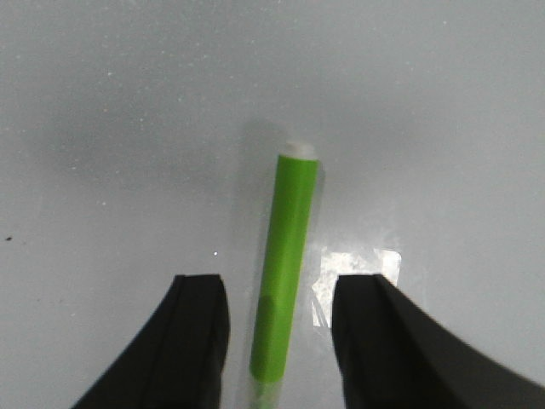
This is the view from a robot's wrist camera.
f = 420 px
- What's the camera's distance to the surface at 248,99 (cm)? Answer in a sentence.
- In this image, the depth of the surface at 248,99 is roughly 16.7 cm.
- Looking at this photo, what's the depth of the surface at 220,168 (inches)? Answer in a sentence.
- From the lens, the surface at 220,168 is about 6.8 in away.
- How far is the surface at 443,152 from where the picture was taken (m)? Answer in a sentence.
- Along the camera's viewing axis, the surface at 443,152 is 0.168 m out.
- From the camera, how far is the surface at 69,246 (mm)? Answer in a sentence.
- Looking through the camera, the surface at 69,246 is about 180 mm away.
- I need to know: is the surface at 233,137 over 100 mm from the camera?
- Yes
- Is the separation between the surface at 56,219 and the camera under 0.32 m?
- Yes
